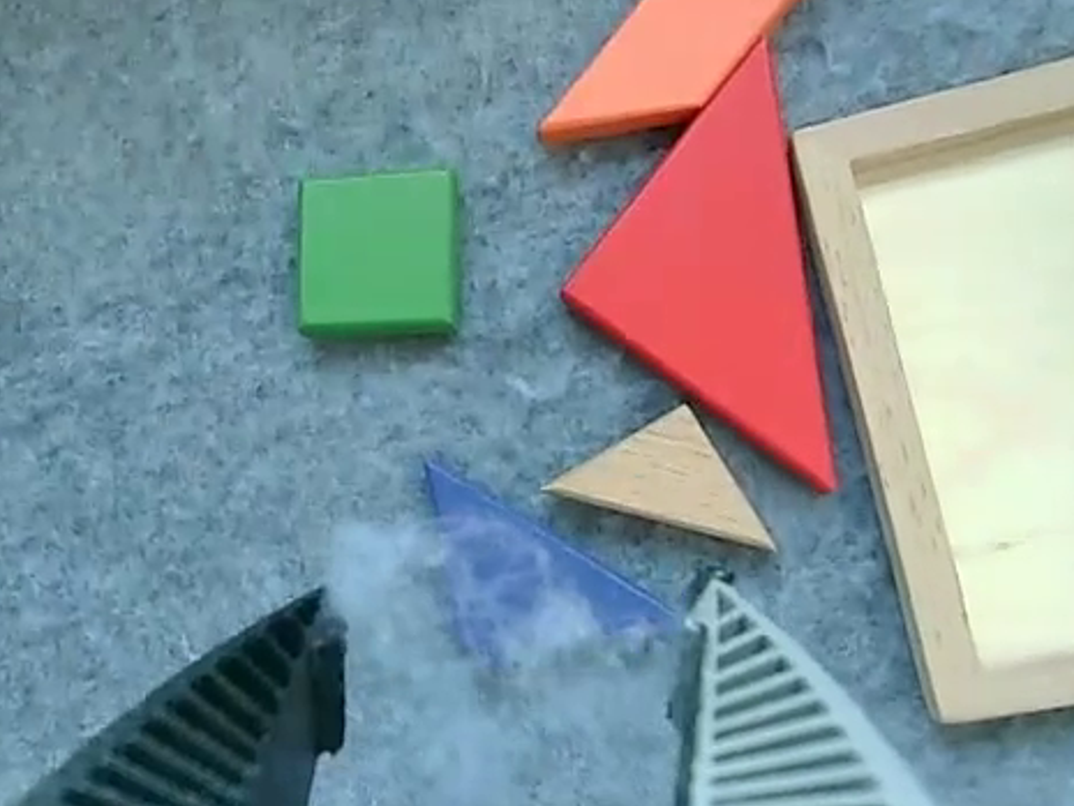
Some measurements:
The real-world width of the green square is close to four centimetres.
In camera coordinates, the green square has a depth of twenty-two centimetres.
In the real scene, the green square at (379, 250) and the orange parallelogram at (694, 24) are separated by eight centimetres, point to point.
